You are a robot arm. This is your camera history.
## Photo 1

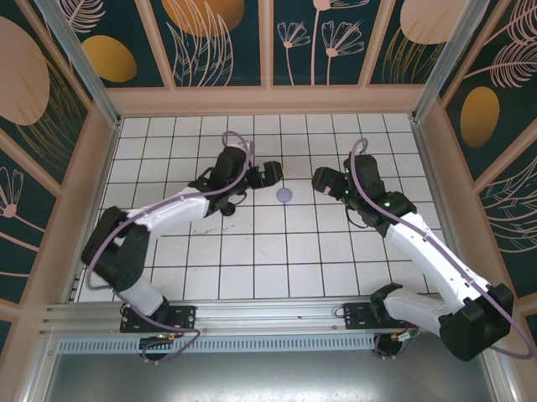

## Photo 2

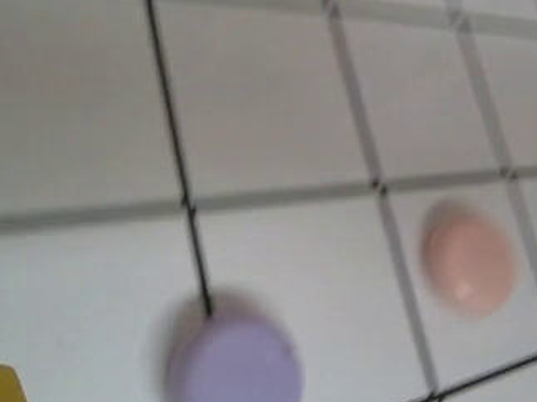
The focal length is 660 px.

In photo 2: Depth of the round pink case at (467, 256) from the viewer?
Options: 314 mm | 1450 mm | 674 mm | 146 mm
314 mm
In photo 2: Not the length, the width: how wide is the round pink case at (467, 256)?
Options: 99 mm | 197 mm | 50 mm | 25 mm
50 mm
